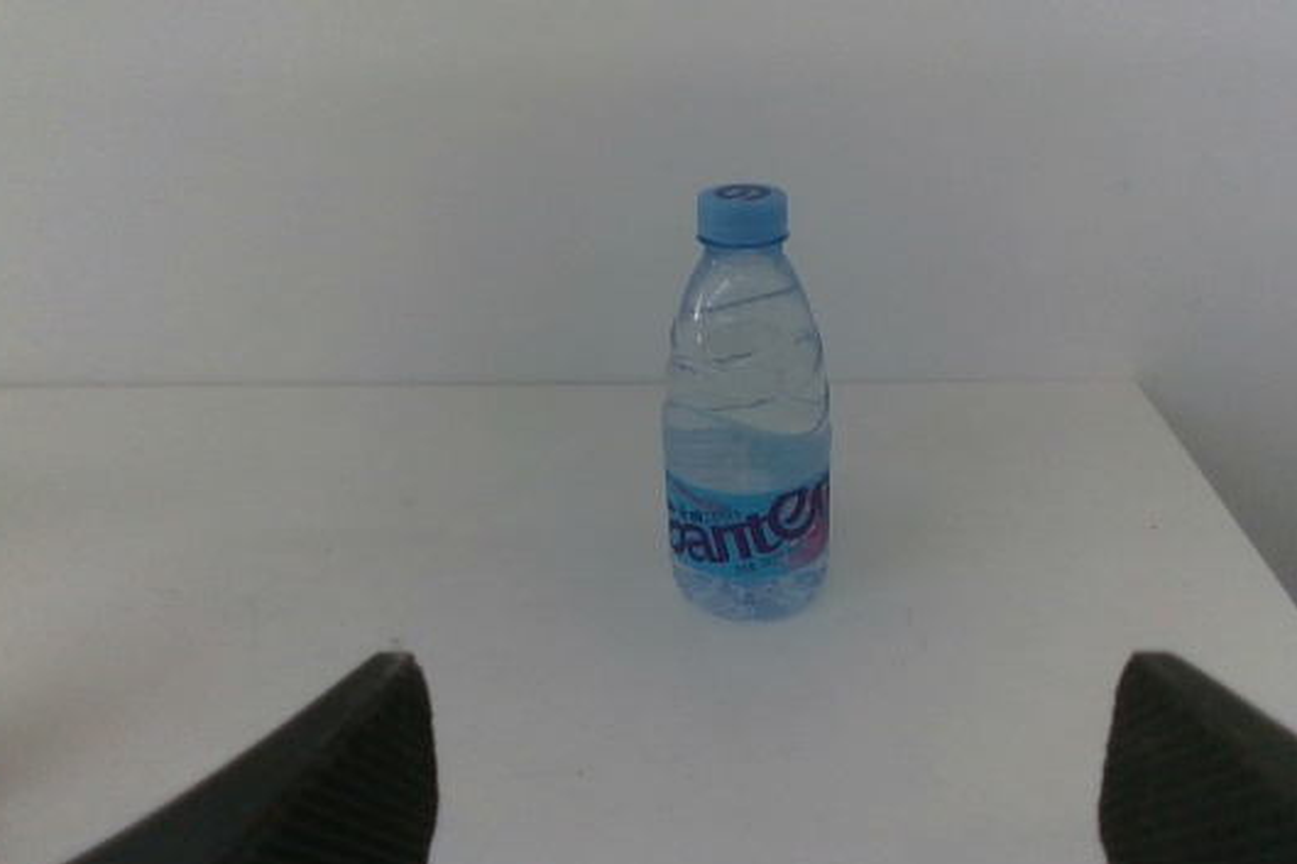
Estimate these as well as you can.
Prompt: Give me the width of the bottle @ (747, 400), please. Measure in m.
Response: about 0.062 meters

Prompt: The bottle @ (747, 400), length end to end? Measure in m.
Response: about 0.166 meters

